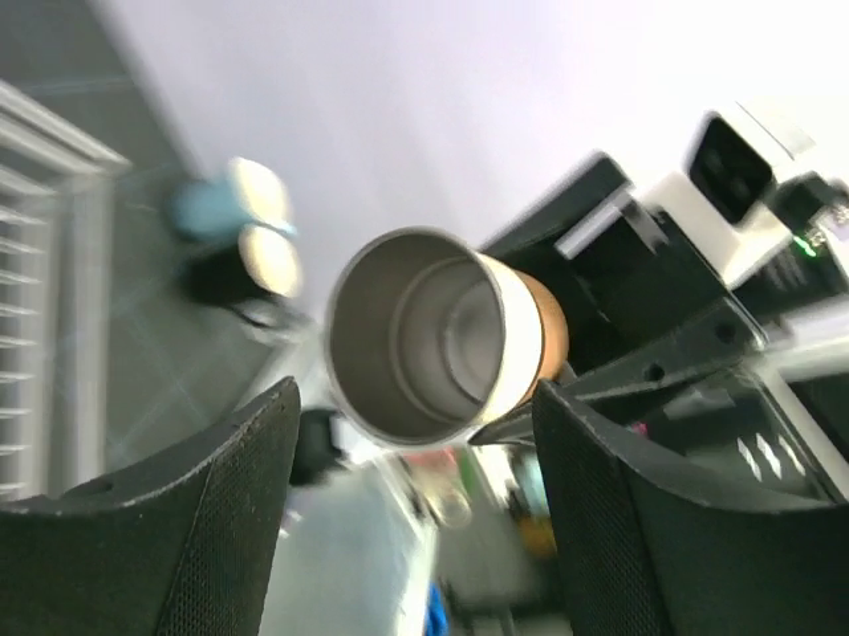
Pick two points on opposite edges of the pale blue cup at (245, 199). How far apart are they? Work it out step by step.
Physical size: about 14.0 cm
Opposite edges: (173, 205), (286, 196)
Size in pixels = sqrt((286 - 173)^2 + (205 - 196)^2) = 113 px
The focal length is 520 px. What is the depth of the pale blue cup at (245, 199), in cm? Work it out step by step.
Distance from the camera = focal length * physical size / size in pixels = 520 * 14.0 / 113 = 64.4 cm
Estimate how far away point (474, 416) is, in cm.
18.4
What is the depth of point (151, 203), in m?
0.606
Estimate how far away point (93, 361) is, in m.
0.487
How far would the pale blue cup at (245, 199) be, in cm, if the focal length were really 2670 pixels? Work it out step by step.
Distance from the camera = focal length * physical size / size in pixels = 2670 * 14.0 / 113 = 330.8 cm
